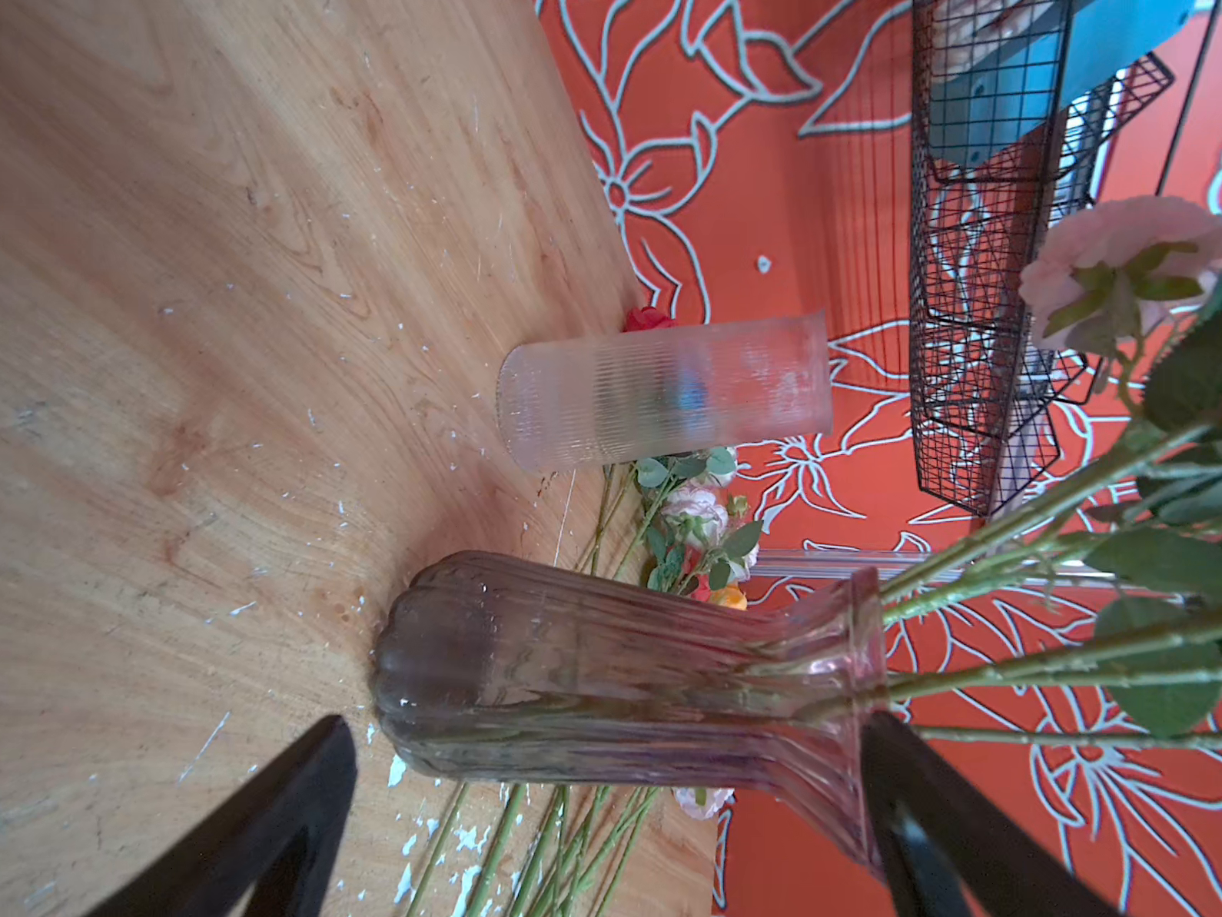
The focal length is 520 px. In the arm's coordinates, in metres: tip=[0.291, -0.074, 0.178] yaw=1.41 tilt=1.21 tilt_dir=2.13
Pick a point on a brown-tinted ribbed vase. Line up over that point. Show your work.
Brown-tinted ribbed vase: at (548, 674)
Spot straight below the gripper: (130, 667)
Gap right in the picture ≈ 0.102 m
Gap up in the picture ≈ -0.013 m
Picture right, in the arm's axes = (cos(yaw), sin(yaw)) = (cos(1.41), sin(1.41)) = (0.160, 0.987)
Picture up, in the arm's axes = (-sin(yaw), cos(yaw)) = (-0.987, 0.160)
Move = gap right * picture right + gap up * picture up = 0.102 * (0.160, 0.987) + (-0.013) * (-0.987, 0.160) = (0.029, 0.099) m
Target = tip + move = (0.291, -0.074) + (0.029, 0.099) = (0.320, 0.025) m
Length of the move = sqrt(0.029^2 + 0.099^2) = 0.103 m
Lined up already (within 0.02 m)? 0.103 >= 0.02, so no
